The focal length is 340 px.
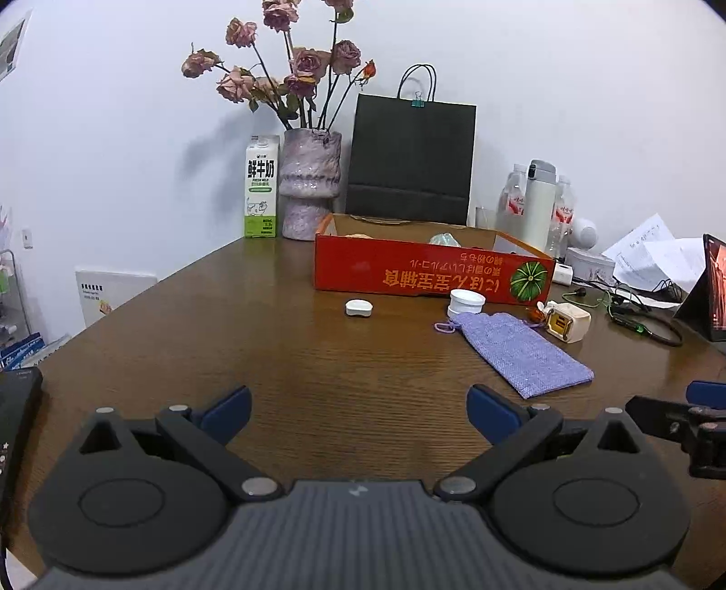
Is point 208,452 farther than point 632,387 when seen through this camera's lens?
No

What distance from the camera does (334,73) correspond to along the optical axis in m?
0.545

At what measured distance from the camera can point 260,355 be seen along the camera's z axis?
273 millimetres

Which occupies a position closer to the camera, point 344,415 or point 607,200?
point 344,415

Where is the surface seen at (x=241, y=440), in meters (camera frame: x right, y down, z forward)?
(-0.071, 0.081, 0.183)

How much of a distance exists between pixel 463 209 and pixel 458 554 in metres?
0.691

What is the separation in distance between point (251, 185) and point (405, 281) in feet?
1.503

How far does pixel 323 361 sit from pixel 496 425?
18.3 cm

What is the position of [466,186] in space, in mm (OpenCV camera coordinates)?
(217, -240, 643)

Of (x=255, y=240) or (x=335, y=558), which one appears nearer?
(x=335, y=558)

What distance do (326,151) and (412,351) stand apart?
1.661ft

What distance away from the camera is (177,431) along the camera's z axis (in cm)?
7.6

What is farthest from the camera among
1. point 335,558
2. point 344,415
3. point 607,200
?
point 607,200

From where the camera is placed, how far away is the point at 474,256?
406 mm

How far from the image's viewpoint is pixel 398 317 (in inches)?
14.46

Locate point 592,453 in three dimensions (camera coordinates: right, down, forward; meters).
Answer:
(0.055, 0.035, 0.061)

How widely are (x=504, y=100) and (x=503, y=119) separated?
0.165ft

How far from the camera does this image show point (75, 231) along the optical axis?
0.857m

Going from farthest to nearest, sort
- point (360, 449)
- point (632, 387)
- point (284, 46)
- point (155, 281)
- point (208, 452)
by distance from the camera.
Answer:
1. point (155, 281)
2. point (284, 46)
3. point (632, 387)
4. point (360, 449)
5. point (208, 452)

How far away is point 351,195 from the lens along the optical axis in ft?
2.212

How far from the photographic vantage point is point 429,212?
0.674 metres

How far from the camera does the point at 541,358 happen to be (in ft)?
0.948

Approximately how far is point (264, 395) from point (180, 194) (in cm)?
80.5
